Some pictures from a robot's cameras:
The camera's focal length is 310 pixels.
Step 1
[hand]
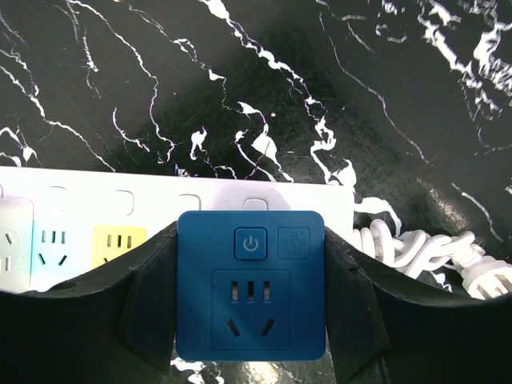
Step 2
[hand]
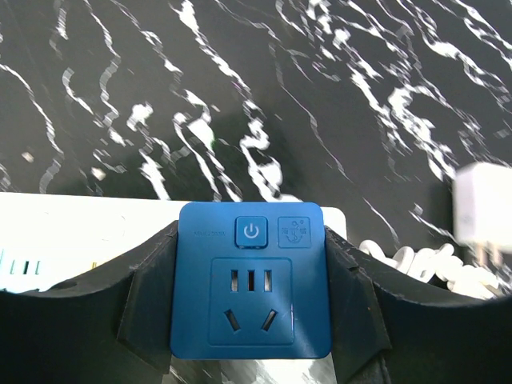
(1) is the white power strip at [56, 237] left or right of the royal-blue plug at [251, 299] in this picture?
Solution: left
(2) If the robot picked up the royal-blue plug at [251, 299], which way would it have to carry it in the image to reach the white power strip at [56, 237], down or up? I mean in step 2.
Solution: up
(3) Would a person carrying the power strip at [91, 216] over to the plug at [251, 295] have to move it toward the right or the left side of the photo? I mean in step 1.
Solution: right
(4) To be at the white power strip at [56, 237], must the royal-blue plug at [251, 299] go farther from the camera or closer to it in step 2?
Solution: farther
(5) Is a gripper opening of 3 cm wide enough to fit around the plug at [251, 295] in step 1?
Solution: nope
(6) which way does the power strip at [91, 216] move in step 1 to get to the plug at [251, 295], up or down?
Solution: down
